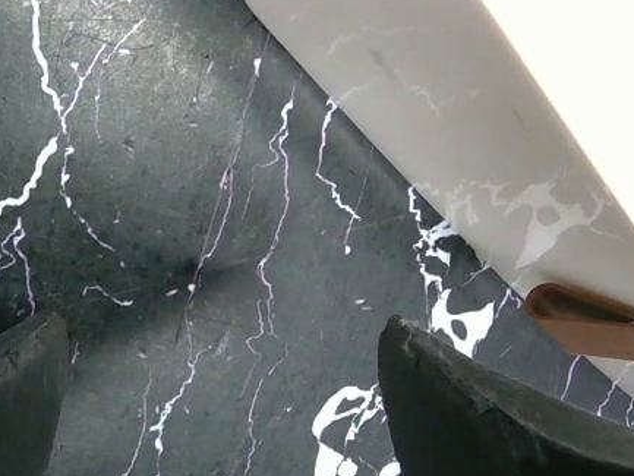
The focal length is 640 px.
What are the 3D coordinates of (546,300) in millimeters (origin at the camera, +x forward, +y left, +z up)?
(184, -63, -18)

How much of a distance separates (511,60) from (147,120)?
0.272 ft

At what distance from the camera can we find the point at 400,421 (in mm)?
135

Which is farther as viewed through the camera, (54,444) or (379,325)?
(379,325)

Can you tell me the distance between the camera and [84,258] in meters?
0.148

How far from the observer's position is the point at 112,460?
0.545 ft

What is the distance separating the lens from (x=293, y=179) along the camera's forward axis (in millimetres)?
172

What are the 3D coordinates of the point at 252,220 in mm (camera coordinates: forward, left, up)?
(169, 18, 5)

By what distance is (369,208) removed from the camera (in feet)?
0.612

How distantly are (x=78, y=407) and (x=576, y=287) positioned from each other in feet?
0.441

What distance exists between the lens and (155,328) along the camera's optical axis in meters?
0.163

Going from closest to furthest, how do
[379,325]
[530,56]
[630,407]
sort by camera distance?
[530,56]
[379,325]
[630,407]

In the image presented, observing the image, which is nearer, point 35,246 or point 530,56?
point 530,56

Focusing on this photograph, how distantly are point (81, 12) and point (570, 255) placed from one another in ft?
0.413

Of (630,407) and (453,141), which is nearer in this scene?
(453,141)

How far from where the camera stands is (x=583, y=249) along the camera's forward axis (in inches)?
5.97

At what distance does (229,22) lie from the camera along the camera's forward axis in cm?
15.2

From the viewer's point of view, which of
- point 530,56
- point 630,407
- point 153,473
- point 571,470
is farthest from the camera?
point 630,407

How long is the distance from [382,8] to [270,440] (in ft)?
0.428

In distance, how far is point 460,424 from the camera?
0.101 meters

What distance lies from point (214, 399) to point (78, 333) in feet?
0.149

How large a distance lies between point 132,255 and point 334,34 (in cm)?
7.1

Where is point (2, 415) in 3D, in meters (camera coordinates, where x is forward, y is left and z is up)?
(0.101, 0.054, -0.030)
